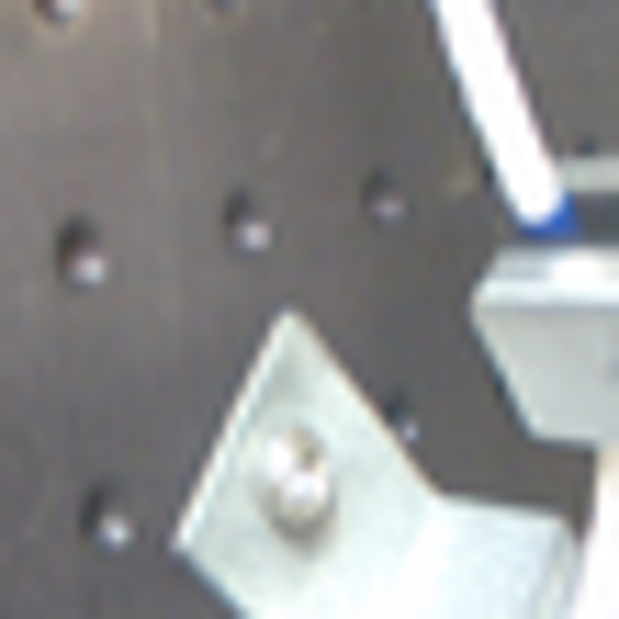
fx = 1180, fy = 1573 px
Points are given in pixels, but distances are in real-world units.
Distance of the spot at pixel (x=61, y=5) relative to the spot at pixel (x=568, y=489)?

10.6 cm.

Distance of the spot at pixel (x=433, y=84) relative to the spot at pixel (x=444, y=455)?

4.3 cm.

Distance of the spot at pixel (x=320, y=332) relative to the spot at pixel (x=84, y=28)?

4.6 cm.

what depth is the spot at pixel (x=433, y=84) at

17.8 cm.

Give the depth of the spot at pixel (x=422, y=377) relative to the camera.

17.6 cm.

